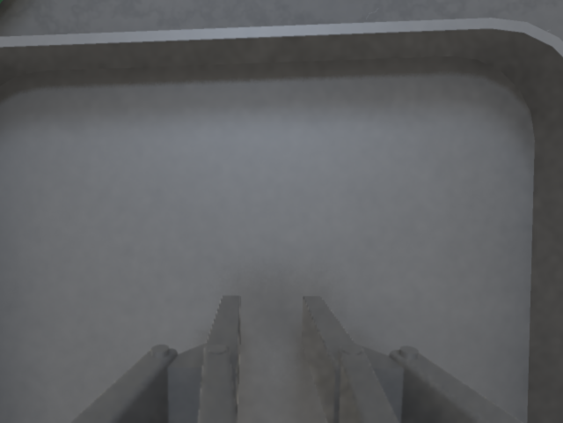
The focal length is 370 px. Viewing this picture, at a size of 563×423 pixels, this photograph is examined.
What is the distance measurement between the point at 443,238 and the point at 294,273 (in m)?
0.07

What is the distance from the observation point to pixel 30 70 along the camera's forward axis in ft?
0.50

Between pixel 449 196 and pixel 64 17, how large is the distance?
0.629 feet

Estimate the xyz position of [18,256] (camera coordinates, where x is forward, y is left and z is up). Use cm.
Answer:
(16.0, 12.3, -2.1)

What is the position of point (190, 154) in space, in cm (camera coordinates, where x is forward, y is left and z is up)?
(16.3, 4.2, 2.6)

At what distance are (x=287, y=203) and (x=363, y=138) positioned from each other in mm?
44

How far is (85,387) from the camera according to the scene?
0.547ft

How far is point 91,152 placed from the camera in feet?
0.52

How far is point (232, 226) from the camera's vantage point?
0.545ft

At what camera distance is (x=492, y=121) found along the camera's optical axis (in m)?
0.17

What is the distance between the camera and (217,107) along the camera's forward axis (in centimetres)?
16.2

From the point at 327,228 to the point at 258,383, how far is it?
0.08 m

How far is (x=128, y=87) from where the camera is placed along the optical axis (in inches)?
6.25

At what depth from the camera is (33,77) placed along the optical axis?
0.15 meters
